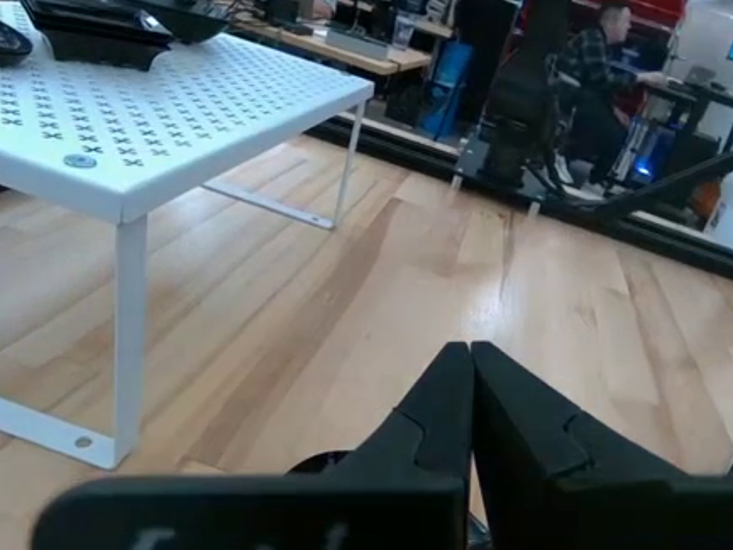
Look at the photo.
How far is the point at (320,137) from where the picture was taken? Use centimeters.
The depth is 76.4 cm.

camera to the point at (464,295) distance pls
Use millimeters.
That's 480 mm.

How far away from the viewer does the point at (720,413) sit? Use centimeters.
About 40.7 cm.

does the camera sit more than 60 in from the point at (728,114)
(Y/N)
Y

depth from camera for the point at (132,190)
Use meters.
The depth is 0.198 m.

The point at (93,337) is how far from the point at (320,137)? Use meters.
Just about 0.494 m.

